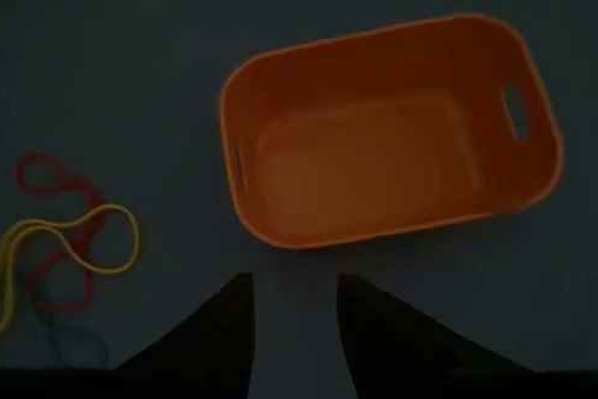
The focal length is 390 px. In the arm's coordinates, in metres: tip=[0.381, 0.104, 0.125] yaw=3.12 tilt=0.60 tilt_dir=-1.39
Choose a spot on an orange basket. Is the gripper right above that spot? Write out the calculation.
Orange basket: pixel (378, 146)
Going straight down, the gripper lands at: (311, 301)
Error right in the image ≈ 0.045 m
Error up in the image ≈ 0.095 m
Image right, in the arm's axes = (cos(yaw), sin(yaw)) = (cos(3.12), sin(3.12)) = (-1.000, 0.022)
Image up, in the arm's axes = (-sin(yaw), cos(yaw)) = (-0.022, -1.000)
Move = error right × image right + error up × image up = 0.045 × (-1.000, 0.022) + 0.095 × (-0.022, -1.000) = (-0.047, -0.094) m
New position = tip + move = (0.381, 0.104) + (-0.047, -0.094) = (0.334, 0.010) m
Distance to move = √((-0.047)² + (-0.094)²) = 0.105 m
Lined up (within 0.02 m)? 0.105 ≥ 0.02, so no
